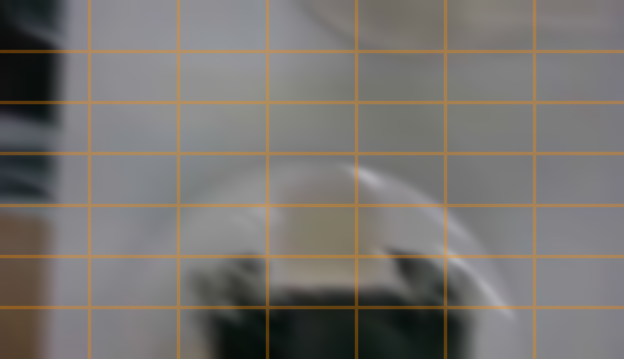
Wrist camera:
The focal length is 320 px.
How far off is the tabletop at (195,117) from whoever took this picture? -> 264 millimetres
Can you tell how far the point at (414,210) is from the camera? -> 250 millimetres
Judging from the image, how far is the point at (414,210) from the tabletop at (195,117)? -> 194 millimetres
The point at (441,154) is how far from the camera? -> 278 millimetres
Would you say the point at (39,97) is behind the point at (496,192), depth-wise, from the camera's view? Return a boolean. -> true
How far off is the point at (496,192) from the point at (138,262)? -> 309 millimetres
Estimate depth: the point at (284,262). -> 254 millimetres
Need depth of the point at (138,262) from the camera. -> 255 millimetres
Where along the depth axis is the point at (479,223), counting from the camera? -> 276 millimetres
